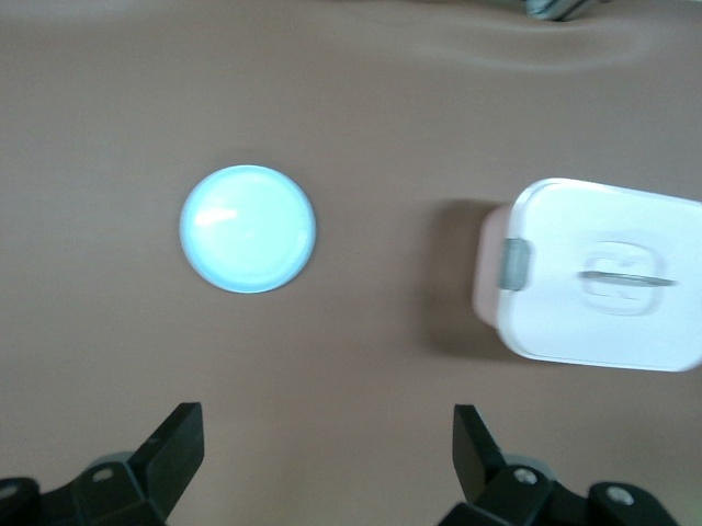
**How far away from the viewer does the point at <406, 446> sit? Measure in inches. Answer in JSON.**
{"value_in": 27.2}

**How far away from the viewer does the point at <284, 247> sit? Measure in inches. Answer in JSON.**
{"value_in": 25.2}

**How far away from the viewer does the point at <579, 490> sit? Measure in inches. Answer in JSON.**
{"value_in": 29.3}

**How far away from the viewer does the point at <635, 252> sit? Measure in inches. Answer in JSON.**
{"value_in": 22.2}

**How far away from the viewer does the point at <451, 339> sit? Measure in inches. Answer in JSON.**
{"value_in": 27.3}

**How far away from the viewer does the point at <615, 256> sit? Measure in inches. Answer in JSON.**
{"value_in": 22.0}

